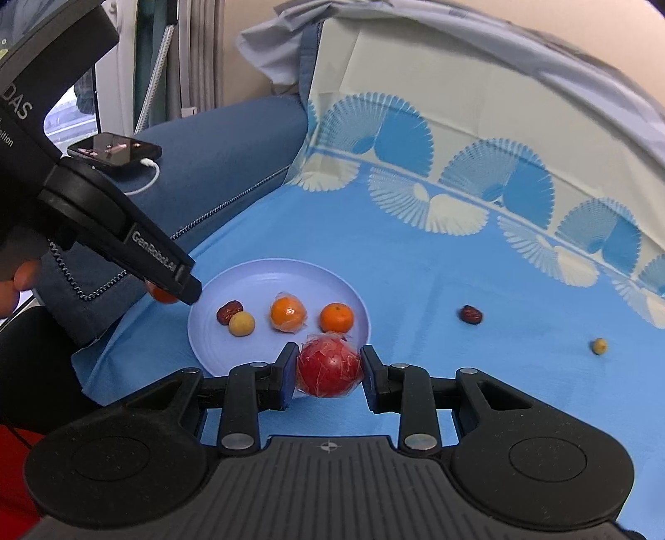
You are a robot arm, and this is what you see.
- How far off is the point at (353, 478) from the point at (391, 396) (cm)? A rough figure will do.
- 5 cm.
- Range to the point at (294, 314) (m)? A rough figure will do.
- 0.33 m.
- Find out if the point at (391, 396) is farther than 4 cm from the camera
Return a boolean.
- True
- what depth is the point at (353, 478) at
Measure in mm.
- 47 mm.
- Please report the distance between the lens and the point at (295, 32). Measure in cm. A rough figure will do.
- 59 cm.
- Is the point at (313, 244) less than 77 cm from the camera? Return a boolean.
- True
